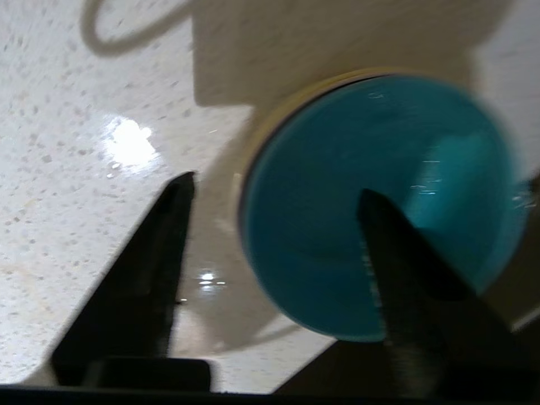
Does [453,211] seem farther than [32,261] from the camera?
No

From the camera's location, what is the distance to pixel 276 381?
0.304m

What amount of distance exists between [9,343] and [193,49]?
235mm

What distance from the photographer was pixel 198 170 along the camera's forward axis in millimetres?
202

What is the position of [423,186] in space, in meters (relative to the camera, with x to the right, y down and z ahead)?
(0.068, -0.007, 0.168)

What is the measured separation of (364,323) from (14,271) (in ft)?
0.679

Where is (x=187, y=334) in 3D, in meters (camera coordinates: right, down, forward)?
(-0.060, 0.096, 0.261)

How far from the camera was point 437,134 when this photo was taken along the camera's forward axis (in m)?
0.153

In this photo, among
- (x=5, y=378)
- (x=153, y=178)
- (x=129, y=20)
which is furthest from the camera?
(x=5, y=378)

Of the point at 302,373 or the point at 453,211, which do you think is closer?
the point at 453,211

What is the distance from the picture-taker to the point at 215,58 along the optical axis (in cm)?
17.6

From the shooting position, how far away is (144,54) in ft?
0.556

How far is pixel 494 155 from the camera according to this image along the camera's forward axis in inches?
5.98

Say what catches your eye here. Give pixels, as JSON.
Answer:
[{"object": "blue bowl", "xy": [332, 195]}]

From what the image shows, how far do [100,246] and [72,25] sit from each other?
4.79 inches

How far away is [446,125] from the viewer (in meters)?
0.150

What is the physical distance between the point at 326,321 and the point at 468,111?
0.358 feet

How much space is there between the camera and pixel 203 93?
0.600 ft
